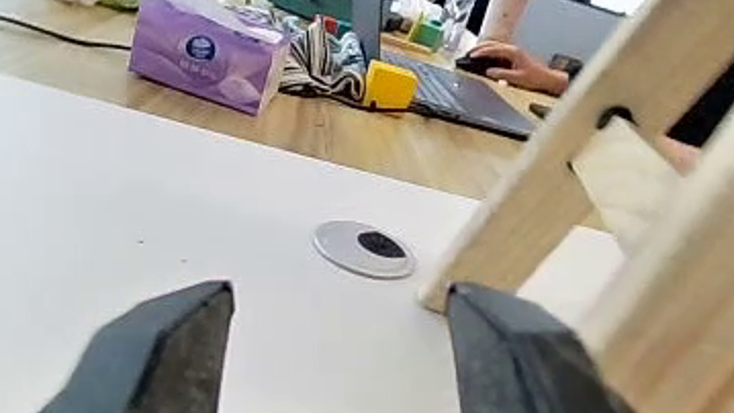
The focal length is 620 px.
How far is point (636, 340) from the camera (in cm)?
13.1
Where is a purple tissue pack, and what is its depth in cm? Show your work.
Pixel: (221, 60)
Edges: (138, 21), (280, 72)
Apparent span = sqrt((280 - 138)^2 + (72 - 21)^2) = 151 px
Physical span: about 12.1 cm
Depth = focal length * physical span / apparent span = 620 * 12.1 / 151 = 49.7 cm
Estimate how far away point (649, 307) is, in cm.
13.1
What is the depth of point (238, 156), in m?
0.416
